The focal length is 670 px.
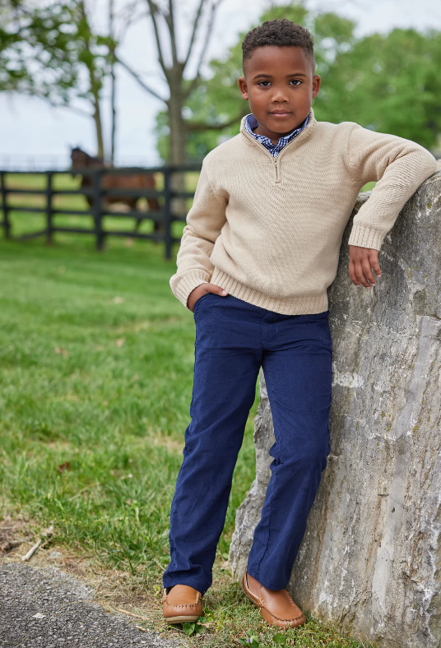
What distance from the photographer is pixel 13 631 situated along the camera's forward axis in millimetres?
2146

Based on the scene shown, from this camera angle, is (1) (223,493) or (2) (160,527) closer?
(1) (223,493)

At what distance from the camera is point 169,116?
16688mm

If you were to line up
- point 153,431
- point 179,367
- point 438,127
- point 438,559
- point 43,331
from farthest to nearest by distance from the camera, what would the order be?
point 438,127, point 43,331, point 179,367, point 153,431, point 438,559

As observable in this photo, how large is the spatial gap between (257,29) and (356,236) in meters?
0.80

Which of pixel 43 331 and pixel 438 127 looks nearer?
pixel 43 331

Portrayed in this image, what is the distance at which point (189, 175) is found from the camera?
39.2 meters

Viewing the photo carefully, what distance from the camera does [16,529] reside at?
2.82m

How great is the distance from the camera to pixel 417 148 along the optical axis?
204 cm

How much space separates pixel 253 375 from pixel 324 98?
3072cm

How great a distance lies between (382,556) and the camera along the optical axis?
2.09 meters

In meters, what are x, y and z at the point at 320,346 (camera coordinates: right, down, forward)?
(0.33, 0.07, 2.22)

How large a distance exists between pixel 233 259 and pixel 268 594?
116 centimetres

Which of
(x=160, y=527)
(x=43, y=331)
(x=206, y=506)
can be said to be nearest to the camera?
(x=206, y=506)

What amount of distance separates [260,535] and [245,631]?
1.01 feet

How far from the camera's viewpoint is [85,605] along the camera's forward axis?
2.35 m

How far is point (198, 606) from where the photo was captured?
7.41 ft

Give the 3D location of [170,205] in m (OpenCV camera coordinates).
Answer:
(-0.98, -2.34, 13.15)

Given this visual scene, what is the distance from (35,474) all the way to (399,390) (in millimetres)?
1917

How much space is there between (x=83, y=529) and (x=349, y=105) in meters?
34.3

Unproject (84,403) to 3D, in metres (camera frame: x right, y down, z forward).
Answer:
(-0.85, 0.50, 4.17)

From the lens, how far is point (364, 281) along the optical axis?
2.07 metres

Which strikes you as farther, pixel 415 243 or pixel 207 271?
pixel 207 271
